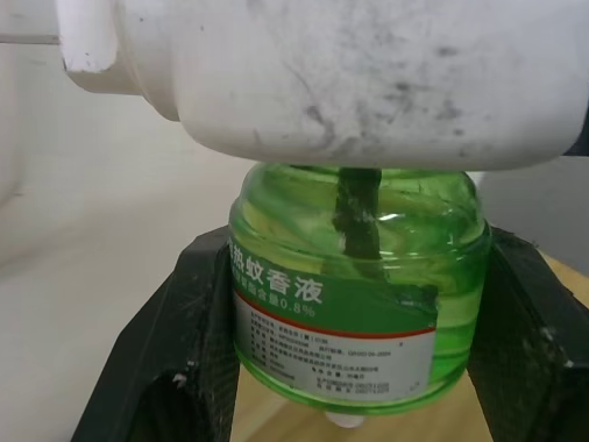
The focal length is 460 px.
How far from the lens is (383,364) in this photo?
0.216ft

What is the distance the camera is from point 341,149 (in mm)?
52

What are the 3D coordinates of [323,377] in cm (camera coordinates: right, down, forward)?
(0.4, 2.3, 6.8)

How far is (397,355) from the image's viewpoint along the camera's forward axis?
6.5 cm

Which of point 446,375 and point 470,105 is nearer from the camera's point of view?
point 470,105

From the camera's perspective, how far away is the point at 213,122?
0.182ft

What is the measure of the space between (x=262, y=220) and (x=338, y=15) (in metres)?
0.029

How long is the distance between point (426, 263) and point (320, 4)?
3.5 cm

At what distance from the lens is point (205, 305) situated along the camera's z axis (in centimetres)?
6.5

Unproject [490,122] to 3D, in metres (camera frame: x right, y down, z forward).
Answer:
(0.022, -0.011, 0.051)

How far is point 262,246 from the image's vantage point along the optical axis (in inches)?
2.55

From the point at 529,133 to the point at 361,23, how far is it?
0.078 ft

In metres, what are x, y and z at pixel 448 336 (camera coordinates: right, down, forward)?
(0.022, 0.017, 0.067)

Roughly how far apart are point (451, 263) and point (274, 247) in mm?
24

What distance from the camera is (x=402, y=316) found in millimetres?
62

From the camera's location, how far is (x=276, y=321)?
67mm

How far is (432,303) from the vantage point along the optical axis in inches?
2.47

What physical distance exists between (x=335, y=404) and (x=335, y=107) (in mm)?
45

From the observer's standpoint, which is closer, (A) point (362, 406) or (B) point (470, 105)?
(B) point (470, 105)

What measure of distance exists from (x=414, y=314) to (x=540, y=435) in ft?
0.076
